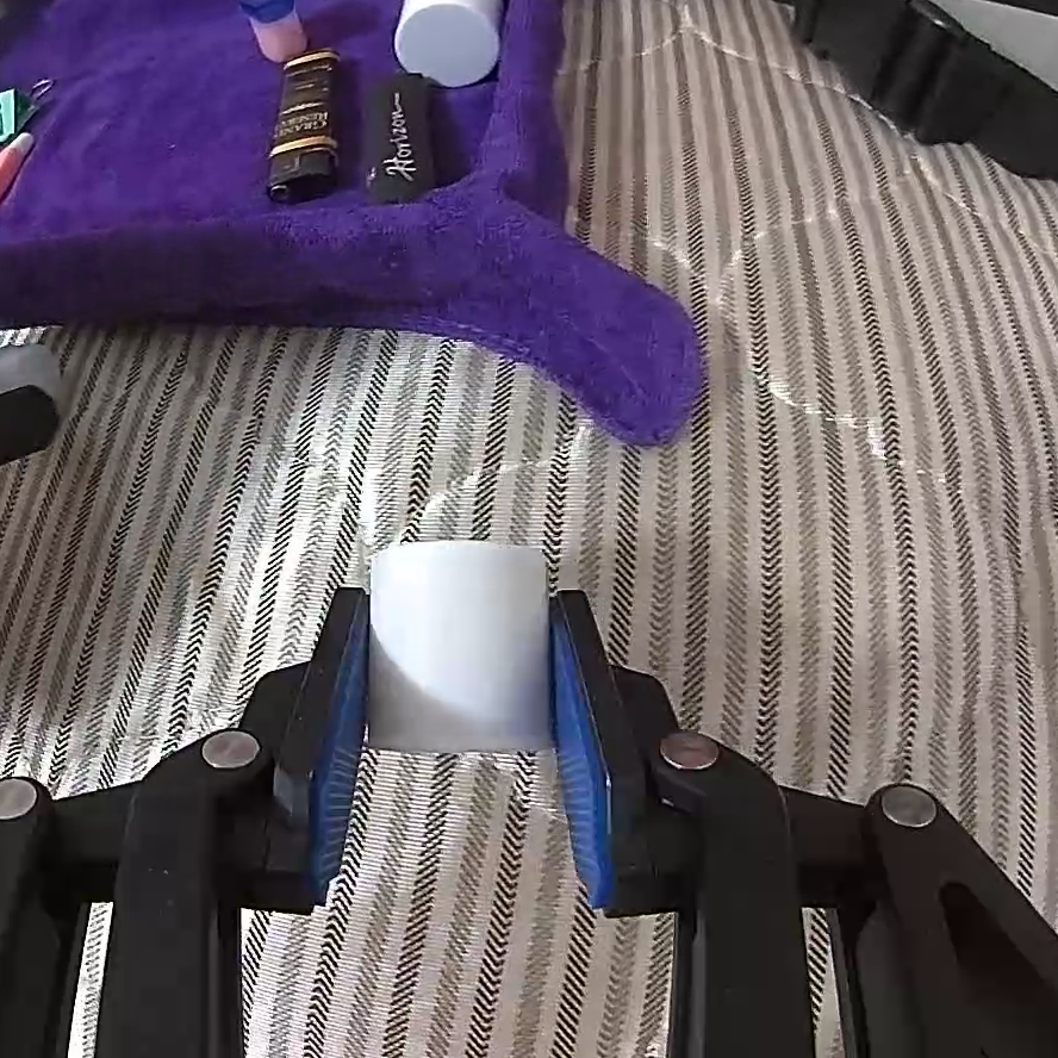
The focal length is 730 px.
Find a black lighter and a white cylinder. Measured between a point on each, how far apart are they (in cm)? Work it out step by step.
Black lighter: at (302, 170), depth ~ 21.3 cm
White cylinder: at (460, 611), depth ~ 10.4 cm
Gap in the image plane ~ 11.6 cm
Depth gap = 21.3 - 10.4 = 10.9 cm
Total distance = sqrt(gap in the image plane**2 + depth gap**2) = sqrt(11.6**2 + 10.9**2) = 15.9 cm
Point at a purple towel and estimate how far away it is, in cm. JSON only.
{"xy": [136, 207], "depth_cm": 23.8}
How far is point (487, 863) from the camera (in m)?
0.12
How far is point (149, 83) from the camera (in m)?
0.28
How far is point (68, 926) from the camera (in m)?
0.06
